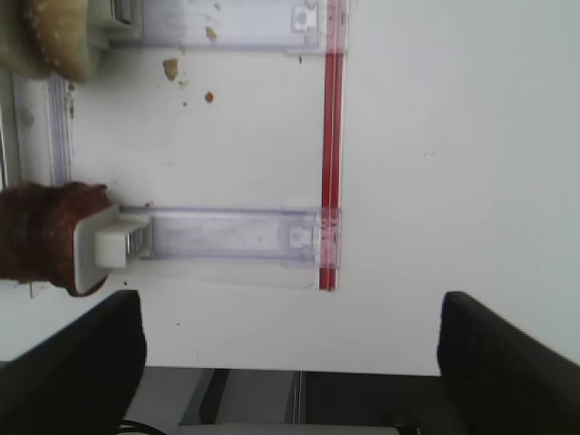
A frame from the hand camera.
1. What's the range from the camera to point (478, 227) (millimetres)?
274 mm
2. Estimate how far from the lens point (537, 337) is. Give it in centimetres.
28.5 cm
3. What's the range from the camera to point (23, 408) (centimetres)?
6.9 cm
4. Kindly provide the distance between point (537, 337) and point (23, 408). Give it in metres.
0.298 m
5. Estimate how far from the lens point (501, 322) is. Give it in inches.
3.9 in
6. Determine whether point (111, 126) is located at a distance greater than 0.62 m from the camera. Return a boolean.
False
